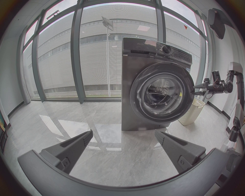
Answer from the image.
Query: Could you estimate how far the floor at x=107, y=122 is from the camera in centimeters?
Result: 79.8 cm
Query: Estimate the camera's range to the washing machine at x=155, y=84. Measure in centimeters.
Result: 45.7 cm
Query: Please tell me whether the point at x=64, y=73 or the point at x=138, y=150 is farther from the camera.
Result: the point at x=64, y=73
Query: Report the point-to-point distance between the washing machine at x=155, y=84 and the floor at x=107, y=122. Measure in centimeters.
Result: 69.4 cm
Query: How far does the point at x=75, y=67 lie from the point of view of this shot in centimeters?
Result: 89.4 cm
